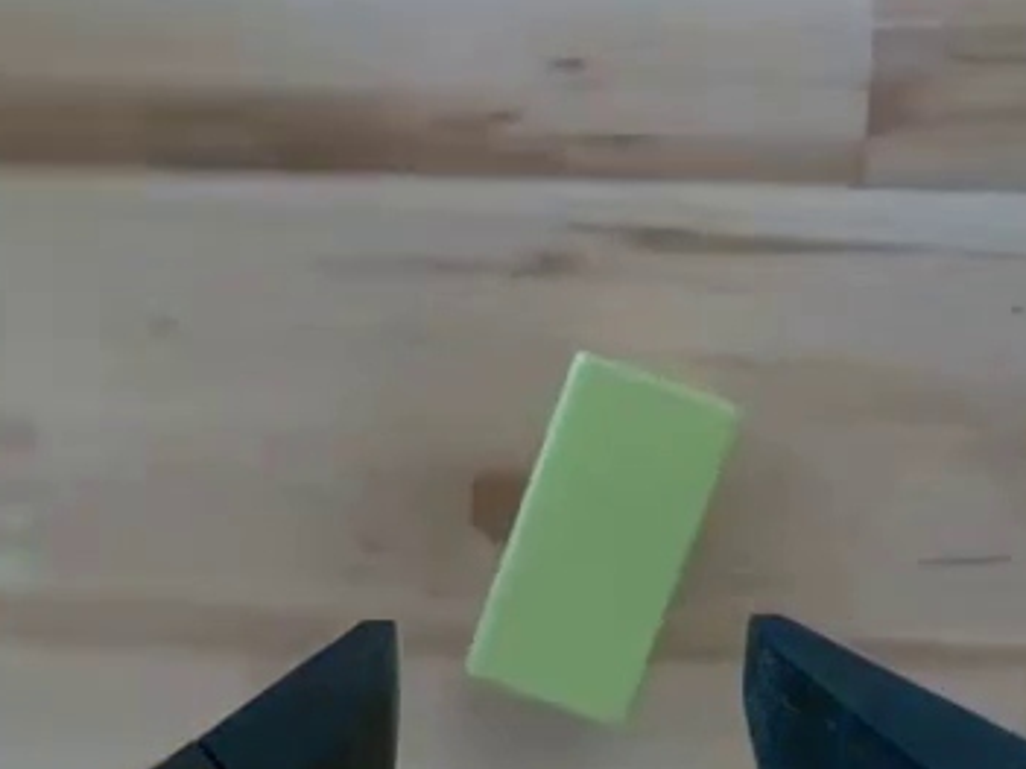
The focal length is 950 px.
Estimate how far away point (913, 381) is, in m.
0.186
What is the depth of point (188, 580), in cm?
20.2
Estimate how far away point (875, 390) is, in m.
0.187
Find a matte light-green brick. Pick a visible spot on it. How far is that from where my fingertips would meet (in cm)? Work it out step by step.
Where the fingertips would meet: pixel (582, 655), depth ≈ 10.9 cm
Matte light-green brick: pixel (603, 539), depth ≈ 16.6 cm
Forward = object depth − fingertip depth = 16.6 − 10.9 = 5.7 cm
Right of the fingertips ≈ 0.9 cm
Down from the fingertips ≈ -1.1 cm
Total distance = √(forward² + right² + down²) = √(5.7² + 0.9² + (-1.1)²) = 5.9 cm
